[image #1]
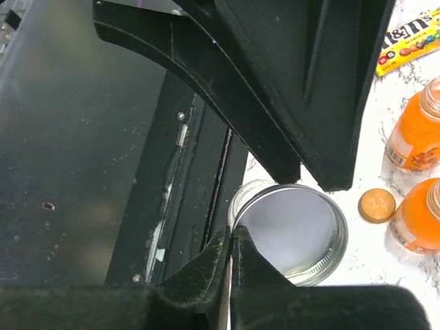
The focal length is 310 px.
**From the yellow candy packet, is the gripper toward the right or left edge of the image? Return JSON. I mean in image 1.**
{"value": "left"}

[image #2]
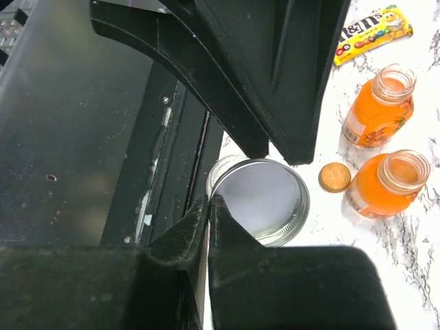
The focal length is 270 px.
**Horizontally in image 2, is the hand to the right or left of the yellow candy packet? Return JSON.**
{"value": "left"}

